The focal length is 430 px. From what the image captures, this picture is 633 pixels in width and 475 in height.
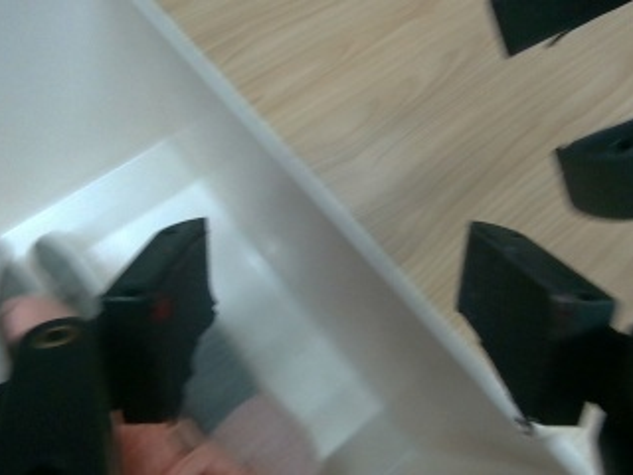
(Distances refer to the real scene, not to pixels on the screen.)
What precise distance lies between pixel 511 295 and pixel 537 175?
0.938 feet

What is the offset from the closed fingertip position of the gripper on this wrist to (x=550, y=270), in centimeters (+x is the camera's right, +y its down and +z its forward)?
(3.8, -0.2, -3.4)

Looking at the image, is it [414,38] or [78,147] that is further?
[414,38]

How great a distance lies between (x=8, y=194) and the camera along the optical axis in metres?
0.262

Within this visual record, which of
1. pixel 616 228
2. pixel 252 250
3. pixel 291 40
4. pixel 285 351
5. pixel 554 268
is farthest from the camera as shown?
pixel 291 40

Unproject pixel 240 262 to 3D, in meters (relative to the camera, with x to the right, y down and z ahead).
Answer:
(-0.051, 0.017, 0.285)

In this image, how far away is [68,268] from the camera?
9.97 inches

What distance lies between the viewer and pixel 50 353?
0.062 meters

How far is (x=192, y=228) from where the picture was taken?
98mm

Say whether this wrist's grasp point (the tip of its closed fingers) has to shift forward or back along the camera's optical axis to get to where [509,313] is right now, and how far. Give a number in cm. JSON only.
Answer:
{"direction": "back", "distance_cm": 2.8}

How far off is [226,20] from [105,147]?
0.575 feet

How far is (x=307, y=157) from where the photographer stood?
327 mm

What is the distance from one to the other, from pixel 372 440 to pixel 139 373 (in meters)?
0.205

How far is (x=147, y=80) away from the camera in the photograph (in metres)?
0.267

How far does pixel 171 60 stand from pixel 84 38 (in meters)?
0.057

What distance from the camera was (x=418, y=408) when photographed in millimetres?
218

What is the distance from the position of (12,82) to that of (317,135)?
0.199 meters

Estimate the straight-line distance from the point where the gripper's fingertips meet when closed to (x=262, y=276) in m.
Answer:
0.174

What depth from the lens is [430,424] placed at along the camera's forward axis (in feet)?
0.712

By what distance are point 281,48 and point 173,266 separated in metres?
0.337

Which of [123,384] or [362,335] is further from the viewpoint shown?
[362,335]

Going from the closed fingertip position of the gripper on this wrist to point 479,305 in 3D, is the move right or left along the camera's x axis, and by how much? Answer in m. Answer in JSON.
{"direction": "right", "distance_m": 0.032}

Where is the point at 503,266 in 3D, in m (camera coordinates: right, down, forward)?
(0.037, 0.006, 0.087)

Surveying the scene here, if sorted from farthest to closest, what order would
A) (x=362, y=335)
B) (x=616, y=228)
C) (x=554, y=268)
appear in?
(x=616, y=228) → (x=362, y=335) → (x=554, y=268)

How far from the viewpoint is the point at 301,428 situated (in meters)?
0.246

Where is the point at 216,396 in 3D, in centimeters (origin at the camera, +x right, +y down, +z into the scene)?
(-5.8, 9.2, 24.6)

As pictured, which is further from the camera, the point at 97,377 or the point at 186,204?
the point at 186,204
